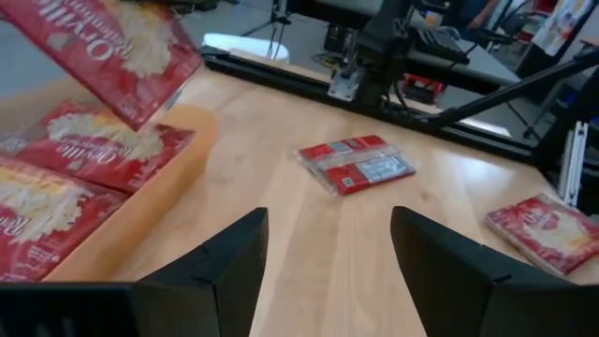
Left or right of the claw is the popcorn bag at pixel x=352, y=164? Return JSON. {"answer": "right"}
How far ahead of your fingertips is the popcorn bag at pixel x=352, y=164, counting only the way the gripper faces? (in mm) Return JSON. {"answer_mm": 313}
